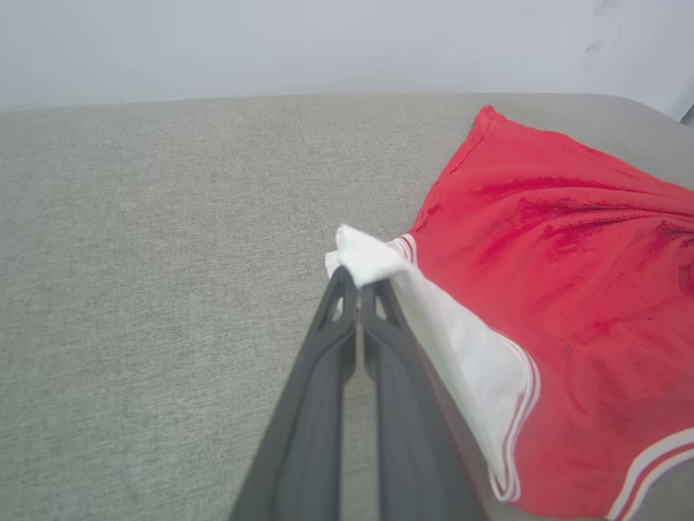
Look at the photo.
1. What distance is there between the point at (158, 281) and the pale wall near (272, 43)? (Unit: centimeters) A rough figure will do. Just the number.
48
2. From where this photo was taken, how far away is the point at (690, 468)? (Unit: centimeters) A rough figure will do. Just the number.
18
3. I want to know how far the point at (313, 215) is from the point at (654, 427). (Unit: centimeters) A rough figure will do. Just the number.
26
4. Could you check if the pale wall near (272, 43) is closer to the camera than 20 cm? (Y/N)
N.
